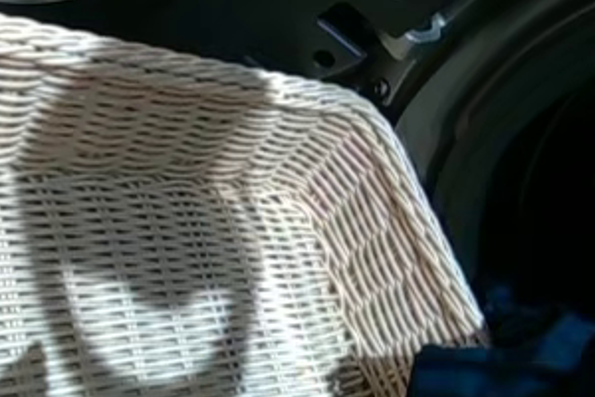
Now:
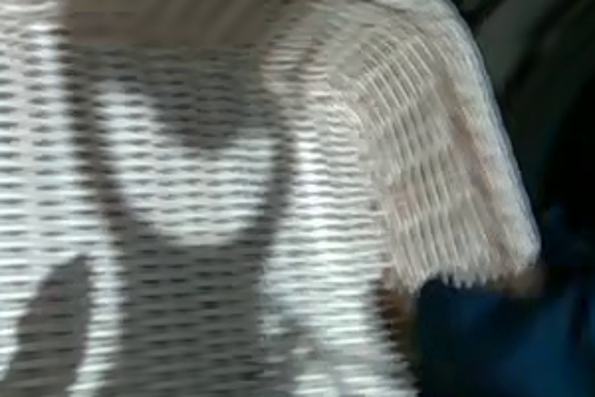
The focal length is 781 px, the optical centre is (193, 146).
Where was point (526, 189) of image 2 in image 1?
[460, 264]
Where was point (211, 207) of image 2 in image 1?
[180, 314]
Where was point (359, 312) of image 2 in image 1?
[330, 391]
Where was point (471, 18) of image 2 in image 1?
[389, 114]
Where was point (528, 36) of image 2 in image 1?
[443, 123]
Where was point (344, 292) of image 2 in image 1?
[314, 374]
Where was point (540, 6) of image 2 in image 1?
[448, 97]
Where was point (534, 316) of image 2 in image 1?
[486, 374]
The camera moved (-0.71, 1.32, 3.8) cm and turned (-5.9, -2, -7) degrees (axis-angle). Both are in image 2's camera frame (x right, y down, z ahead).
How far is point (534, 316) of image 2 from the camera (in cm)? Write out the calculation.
In image 1: (486, 374)
Lens distortion: small
With the camera's turn undone = (486, 374) rotated by (5.9, 2, 7) degrees = (484, 326)
Disparity in x = 484 - 534 = -50 px
Pixels from centre = 484 - 193 = 291 px
Depth = (focal length × move right - pixels from centre × move ahead) / disparity = (781 × (-0.71) - 291 × 3.8) / (-50) = (-554.51 - 1105.8) / (-50) = -1660.31 / (-50) = 33.2 cm
